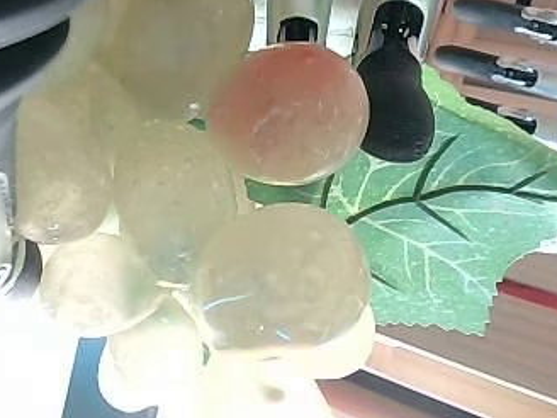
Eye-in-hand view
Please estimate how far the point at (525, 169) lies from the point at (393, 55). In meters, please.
0.041 meters
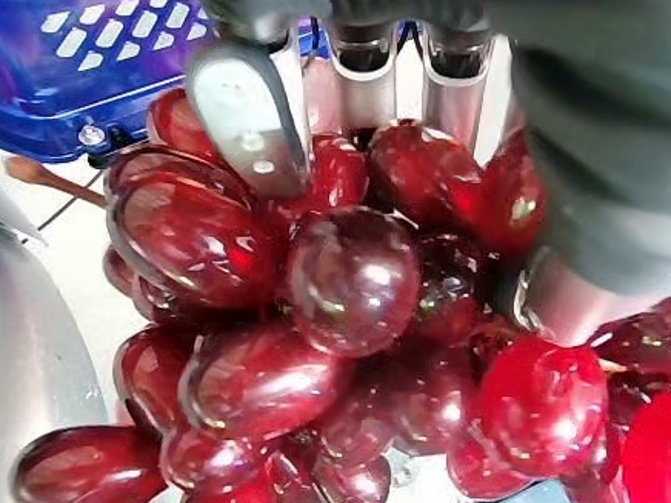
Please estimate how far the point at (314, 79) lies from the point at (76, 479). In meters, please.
0.119 meters
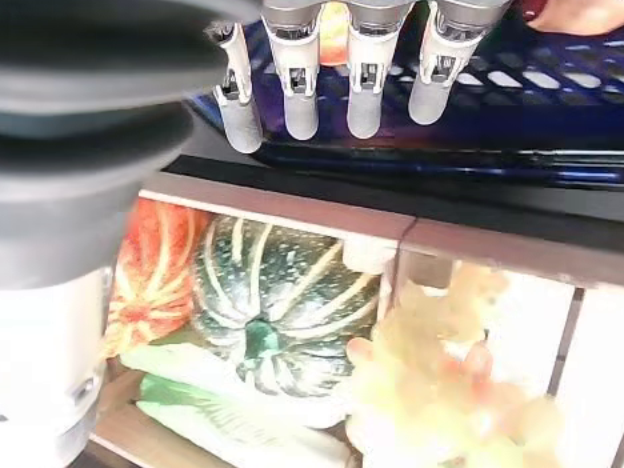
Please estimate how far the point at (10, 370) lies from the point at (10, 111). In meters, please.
0.057 meters
